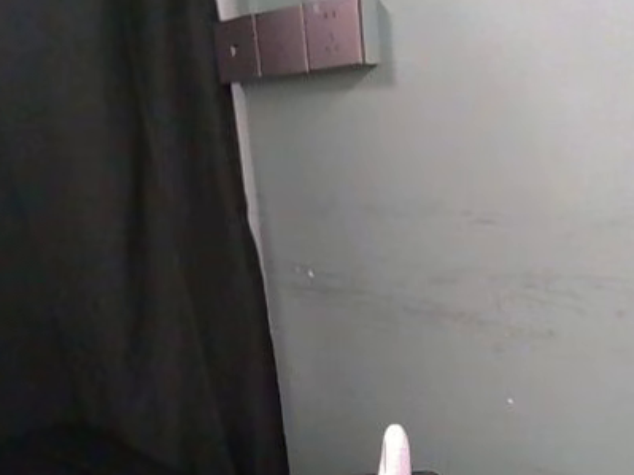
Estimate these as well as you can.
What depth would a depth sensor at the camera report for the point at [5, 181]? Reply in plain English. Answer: Depth: 844 millimeters.
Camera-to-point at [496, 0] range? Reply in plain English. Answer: It's about 697 millimeters away.
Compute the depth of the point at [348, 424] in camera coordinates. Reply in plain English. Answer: 983 millimeters from the camera.
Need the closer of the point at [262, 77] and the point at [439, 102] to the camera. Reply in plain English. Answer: The point at [439, 102] sits closer.
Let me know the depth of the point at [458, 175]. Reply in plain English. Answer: The camera is 773 millimeters from the point at [458, 175].
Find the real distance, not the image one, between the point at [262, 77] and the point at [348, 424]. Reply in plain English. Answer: They're about 546 millimeters apart.
